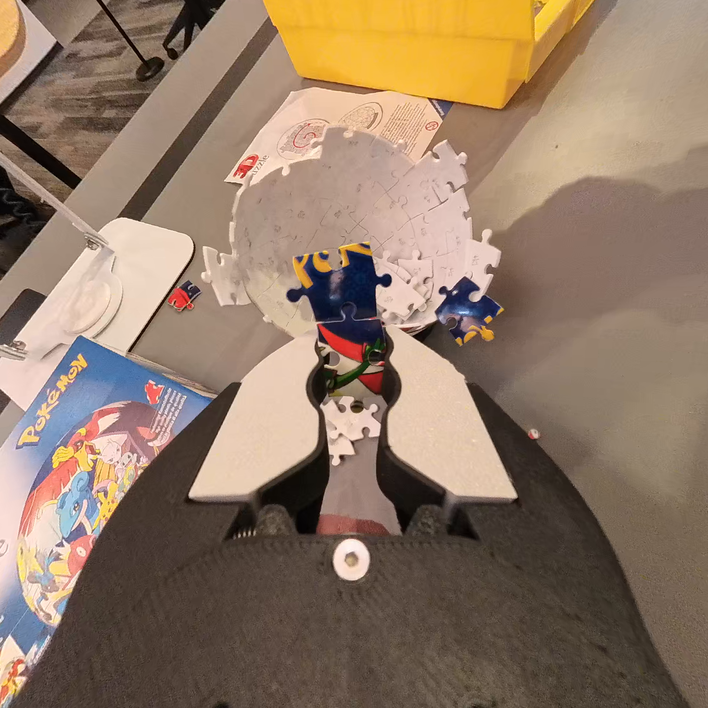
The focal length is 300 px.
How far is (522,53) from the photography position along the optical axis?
0.217 metres

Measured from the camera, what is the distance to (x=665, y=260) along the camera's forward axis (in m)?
0.185

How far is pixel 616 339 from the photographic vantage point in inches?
6.98

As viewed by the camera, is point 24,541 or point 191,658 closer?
point 191,658

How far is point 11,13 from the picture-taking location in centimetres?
19.4

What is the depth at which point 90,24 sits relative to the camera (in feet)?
10.470

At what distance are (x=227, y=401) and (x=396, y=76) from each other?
36.2 centimetres

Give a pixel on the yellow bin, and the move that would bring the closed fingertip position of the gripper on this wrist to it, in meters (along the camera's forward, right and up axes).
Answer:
(402,50), offset (0.124, 0.043, 0.262)

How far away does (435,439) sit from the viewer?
7.5cm

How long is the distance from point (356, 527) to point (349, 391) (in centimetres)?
10.7

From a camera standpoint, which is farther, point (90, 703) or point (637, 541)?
point (637, 541)

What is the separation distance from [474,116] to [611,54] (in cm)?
11.9

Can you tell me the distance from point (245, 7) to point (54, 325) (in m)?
0.596

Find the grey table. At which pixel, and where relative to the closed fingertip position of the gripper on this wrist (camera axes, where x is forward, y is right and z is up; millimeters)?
(574, 268), offset (56, 147, 47)

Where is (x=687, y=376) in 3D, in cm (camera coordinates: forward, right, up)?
(16.2, 18.1, -1.2)

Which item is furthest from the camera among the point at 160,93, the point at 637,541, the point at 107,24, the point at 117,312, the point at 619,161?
the point at 107,24

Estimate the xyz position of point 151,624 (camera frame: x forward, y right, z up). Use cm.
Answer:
(4.2, -2.9, -3.8)

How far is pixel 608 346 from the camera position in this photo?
17.7 cm

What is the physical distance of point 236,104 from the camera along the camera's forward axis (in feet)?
1.289
